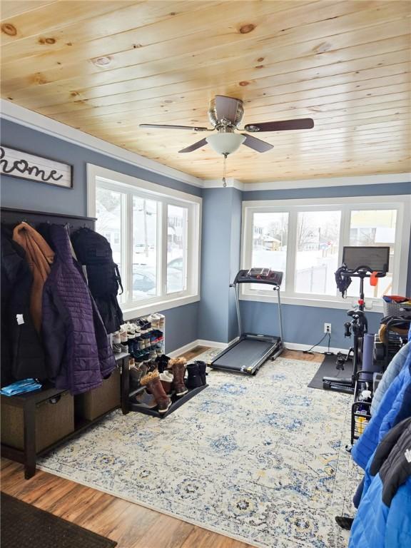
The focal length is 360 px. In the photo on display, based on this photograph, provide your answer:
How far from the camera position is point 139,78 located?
6.85ft

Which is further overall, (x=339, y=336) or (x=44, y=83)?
(x=339, y=336)

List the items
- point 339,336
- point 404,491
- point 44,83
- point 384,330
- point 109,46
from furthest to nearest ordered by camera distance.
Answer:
point 339,336 > point 384,330 > point 44,83 > point 109,46 > point 404,491

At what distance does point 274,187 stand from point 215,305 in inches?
76.3

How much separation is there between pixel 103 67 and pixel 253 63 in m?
0.83

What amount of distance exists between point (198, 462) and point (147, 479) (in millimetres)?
376

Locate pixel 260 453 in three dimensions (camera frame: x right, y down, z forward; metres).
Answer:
(0.40, 1.31, 2.59)

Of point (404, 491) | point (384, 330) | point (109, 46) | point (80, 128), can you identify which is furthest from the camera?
point (80, 128)

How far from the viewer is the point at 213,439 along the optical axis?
2762 millimetres

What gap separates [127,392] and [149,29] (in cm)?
268

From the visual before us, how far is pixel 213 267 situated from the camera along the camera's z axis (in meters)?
5.24

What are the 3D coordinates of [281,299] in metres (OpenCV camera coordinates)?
(1.13, 0.38, 5.30)

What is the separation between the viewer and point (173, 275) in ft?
16.1

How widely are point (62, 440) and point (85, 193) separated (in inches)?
80.5

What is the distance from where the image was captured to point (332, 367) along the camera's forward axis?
4.41m

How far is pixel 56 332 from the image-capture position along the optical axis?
2.34 m

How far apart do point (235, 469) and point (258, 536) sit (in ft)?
1.81

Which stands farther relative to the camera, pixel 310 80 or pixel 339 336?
pixel 339 336

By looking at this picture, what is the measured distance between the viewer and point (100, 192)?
142 inches

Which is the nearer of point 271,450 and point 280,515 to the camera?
point 280,515

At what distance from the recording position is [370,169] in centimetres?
428

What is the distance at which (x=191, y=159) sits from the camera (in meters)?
3.92

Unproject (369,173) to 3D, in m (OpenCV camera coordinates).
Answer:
(2.07, -1.28, 4.49)
